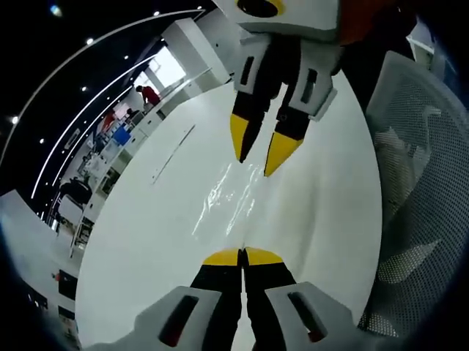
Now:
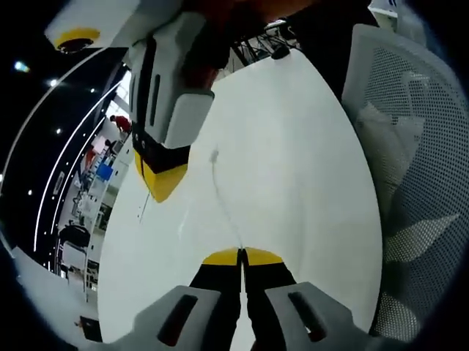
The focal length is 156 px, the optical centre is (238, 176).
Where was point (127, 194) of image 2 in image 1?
[141, 163]
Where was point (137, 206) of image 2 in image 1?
[151, 173]
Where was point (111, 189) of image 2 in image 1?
[125, 155]
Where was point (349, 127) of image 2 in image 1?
[369, 147]
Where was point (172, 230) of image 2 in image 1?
[186, 200]
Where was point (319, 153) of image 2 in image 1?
[341, 161]
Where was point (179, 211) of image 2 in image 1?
[197, 184]
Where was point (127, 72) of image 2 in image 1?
[164, 47]
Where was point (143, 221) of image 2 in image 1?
[155, 188]
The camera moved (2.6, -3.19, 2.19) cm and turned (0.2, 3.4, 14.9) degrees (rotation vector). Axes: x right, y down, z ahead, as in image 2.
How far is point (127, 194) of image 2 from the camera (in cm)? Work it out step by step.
In image 1: (141, 163)
Lens distortion: too large to triangulate
Depth by eye: about 64.3 cm
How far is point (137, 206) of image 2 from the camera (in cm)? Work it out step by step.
In image 1: (151, 173)
Lens distortion: too large to triangulate
Depth by eye: about 49.2 cm
